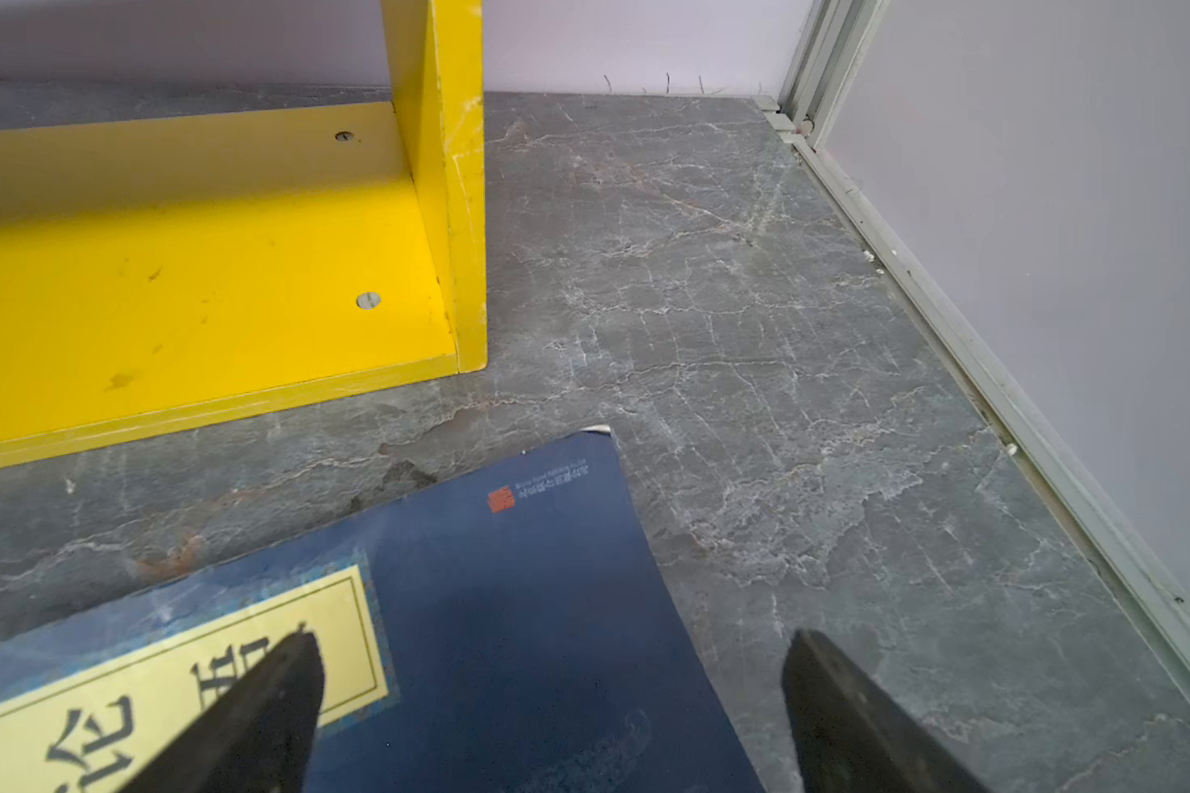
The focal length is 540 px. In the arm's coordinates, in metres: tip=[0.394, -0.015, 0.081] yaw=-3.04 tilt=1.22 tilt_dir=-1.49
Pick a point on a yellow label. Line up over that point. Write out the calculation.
Yellow label: at (3, 777)
Where the gripper would land: (533, 737)
Offset right in the picture ≈ -0.113 m
Offset up in the picture ≈ -0.010 m
Picture right, in the arm's axes = (cos(yaw), sin(yaw)) = (cos(-3.04), sin(-3.04)) = (-0.995, -0.101)
Picture up, in the arm's axes = (-sin(yaw), cos(yaw)) = (0.101, -0.995)
Move = offset right × picture right + offset up × picture up = -0.113 × (-0.995, -0.101) + (-0.010) × (0.101, -0.995) = (0.111, 0.021) m
New position = tip + move = (0.394, -0.015) + (0.111, 0.021) = (0.505, 0.006) m
Distance to move = √(0.111² + 0.021²) = 0.113 m
Already lined up (within 0.02 m)? 0.113 ≥ 0.02, so no
